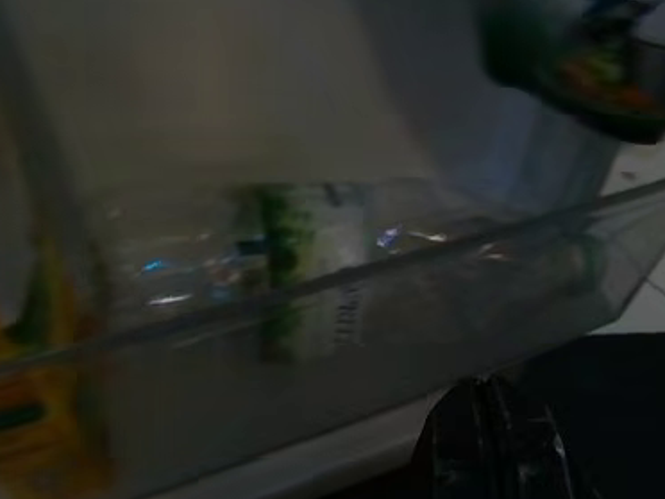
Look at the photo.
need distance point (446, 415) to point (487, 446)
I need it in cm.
1 cm
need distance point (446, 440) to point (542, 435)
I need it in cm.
1 cm
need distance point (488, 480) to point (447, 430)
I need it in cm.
1 cm
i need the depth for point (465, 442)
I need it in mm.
83 mm
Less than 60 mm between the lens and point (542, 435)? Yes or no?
no
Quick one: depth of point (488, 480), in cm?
8 cm
